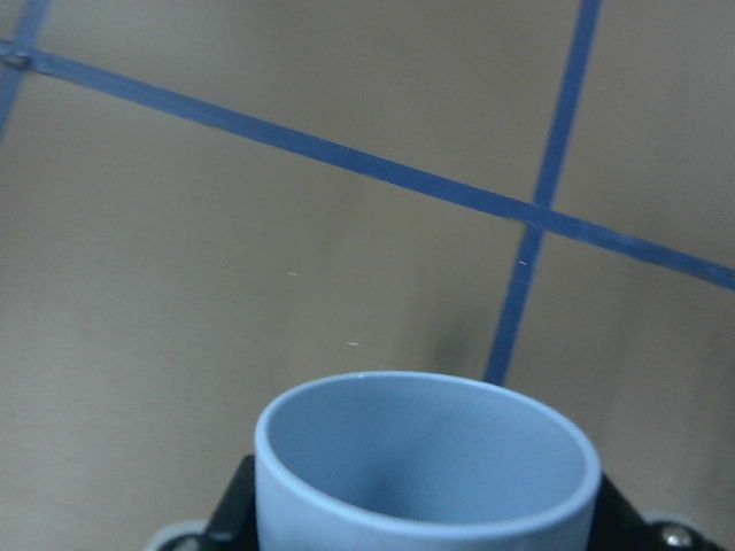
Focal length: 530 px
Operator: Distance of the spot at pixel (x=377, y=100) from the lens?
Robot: 24.5 cm
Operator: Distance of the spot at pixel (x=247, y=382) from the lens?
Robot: 23.3 cm
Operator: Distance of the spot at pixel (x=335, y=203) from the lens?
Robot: 24.1 cm
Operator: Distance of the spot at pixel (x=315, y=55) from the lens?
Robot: 24.4 cm
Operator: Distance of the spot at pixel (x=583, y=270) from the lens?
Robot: 24.8 cm
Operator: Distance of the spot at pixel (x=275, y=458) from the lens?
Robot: 12.5 cm
